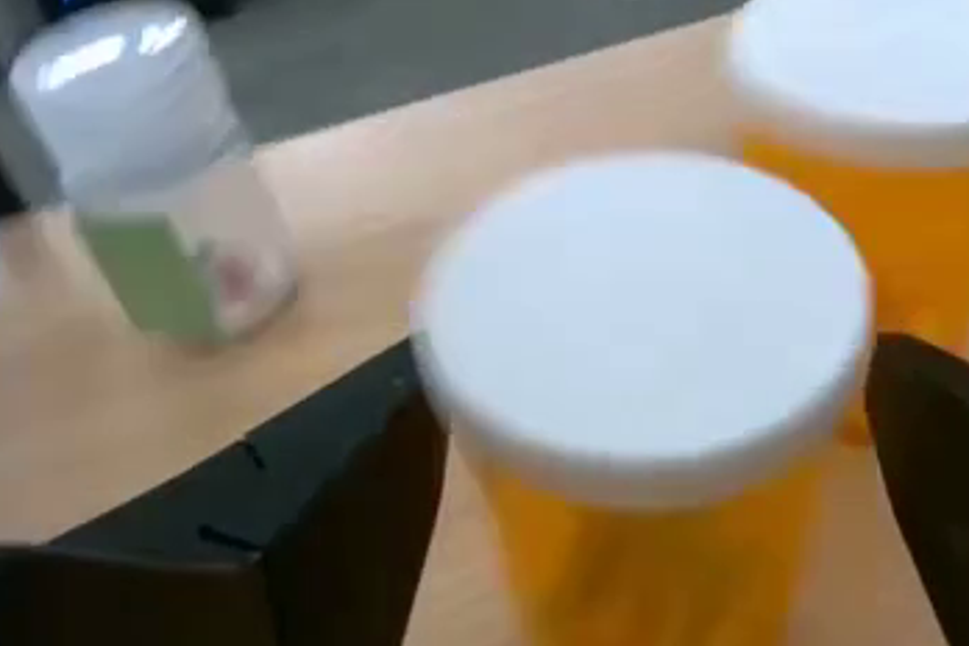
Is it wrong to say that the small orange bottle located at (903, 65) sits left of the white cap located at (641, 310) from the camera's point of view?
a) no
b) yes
b)
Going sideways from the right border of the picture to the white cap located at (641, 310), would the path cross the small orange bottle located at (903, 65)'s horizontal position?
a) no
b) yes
b)
